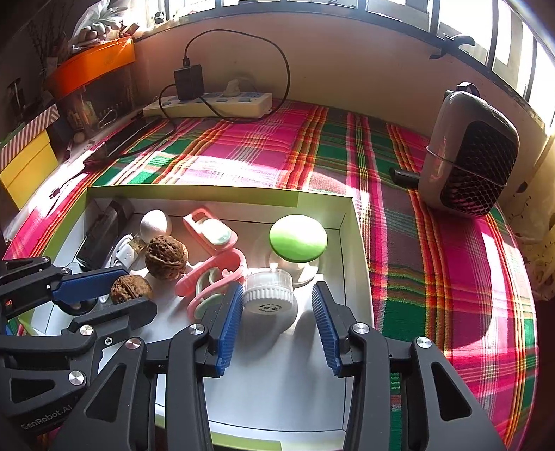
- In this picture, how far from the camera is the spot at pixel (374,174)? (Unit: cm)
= 23
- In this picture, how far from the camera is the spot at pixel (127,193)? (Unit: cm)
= 15
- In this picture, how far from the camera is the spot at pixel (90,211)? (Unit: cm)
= 16
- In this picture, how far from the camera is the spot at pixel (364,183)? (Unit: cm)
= 21
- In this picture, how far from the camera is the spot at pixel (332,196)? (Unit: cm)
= 14
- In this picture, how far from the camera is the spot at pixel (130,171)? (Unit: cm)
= 22
